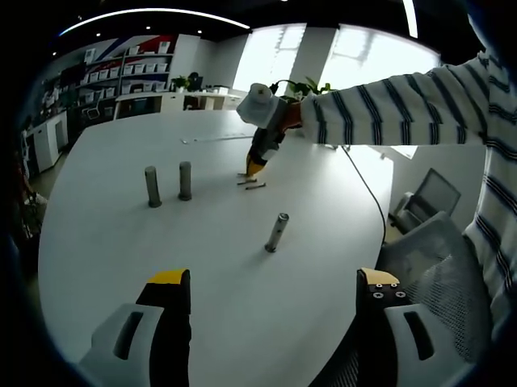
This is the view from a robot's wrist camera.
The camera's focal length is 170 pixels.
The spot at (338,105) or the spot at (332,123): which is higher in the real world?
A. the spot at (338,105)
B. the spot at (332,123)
A
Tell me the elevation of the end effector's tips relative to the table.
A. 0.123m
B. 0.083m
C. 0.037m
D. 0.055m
B
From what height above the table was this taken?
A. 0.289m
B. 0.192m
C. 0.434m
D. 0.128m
B
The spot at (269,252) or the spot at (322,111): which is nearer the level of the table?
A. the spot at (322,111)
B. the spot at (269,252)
B
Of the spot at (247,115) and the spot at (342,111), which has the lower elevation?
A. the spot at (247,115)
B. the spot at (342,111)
A
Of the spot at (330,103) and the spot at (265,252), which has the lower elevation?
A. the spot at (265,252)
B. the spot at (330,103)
A
